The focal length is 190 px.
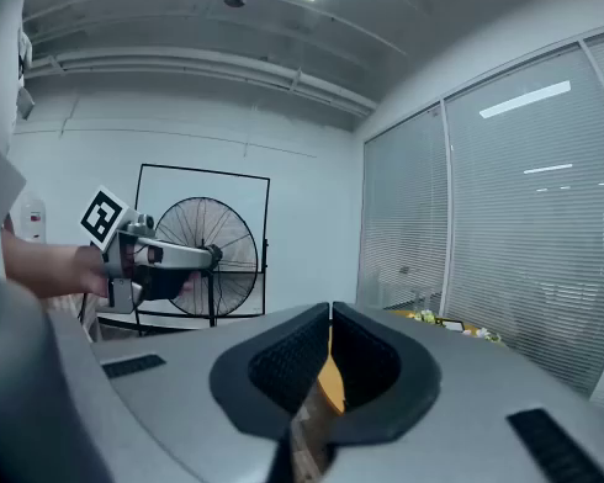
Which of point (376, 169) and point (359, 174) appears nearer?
point (376, 169)

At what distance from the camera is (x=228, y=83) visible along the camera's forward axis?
68.81 inches

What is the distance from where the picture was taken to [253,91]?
1846mm

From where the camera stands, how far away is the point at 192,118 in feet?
5.617

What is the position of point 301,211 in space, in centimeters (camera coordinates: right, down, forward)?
(-1.2, -34.9, 215.2)

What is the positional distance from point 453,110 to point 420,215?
89.7 cm

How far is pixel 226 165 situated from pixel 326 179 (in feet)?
3.841

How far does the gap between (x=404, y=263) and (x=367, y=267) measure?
1.808ft

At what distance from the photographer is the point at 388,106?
5.179 feet

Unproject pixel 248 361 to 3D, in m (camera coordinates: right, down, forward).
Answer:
(-0.020, 0.042, 0.062)

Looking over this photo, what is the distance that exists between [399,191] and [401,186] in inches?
1.92

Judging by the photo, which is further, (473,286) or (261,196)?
(261,196)

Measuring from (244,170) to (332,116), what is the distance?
1394mm

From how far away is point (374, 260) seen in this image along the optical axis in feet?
6.285

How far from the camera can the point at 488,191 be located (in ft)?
2.544

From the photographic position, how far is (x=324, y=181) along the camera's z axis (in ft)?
7.215

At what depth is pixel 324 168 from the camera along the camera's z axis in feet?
7.178

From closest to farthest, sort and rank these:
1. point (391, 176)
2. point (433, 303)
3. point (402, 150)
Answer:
point (433, 303), point (402, 150), point (391, 176)

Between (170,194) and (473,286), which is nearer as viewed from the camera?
(473,286)

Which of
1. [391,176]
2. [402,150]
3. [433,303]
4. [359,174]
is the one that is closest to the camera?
[433,303]

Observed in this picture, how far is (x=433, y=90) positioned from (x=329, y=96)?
113.6 cm

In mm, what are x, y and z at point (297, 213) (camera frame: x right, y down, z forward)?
(-54, -319, 2146)

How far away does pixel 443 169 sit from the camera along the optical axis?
1.087 metres
